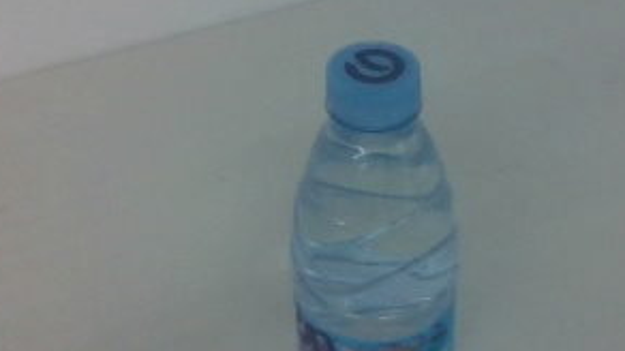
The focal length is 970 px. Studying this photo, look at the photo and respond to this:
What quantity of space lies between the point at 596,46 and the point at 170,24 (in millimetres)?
281

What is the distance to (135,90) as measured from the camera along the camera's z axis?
2.020 feet

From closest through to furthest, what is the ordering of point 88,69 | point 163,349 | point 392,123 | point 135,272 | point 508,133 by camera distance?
point 392,123, point 163,349, point 135,272, point 508,133, point 88,69

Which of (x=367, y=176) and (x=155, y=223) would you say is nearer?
(x=367, y=176)

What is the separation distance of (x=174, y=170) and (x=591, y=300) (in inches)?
9.49

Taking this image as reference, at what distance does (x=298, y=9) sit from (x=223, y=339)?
30.0cm

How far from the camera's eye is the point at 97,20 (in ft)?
2.091

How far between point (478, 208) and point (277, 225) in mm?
107

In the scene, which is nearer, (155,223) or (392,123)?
(392,123)

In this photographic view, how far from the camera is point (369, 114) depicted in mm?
322

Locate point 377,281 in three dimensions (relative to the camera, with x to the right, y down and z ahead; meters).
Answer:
(0.024, 0.039, 0.354)

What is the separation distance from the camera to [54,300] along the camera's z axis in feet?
1.578

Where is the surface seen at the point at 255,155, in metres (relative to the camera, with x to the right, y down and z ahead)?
(-0.032, -0.012, 0.559)

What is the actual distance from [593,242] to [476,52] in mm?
186

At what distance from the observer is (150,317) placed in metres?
0.467

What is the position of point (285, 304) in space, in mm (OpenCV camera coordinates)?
(-13, 63, 469)

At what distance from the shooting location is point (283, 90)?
1.997ft

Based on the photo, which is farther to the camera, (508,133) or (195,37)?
(195,37)

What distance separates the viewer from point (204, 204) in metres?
0.529

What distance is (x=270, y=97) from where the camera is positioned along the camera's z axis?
0.604m

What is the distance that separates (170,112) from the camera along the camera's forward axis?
0.598 meters

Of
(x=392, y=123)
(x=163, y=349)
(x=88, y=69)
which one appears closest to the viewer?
(x=392, y=123)

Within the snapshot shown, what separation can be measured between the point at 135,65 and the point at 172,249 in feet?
0.587
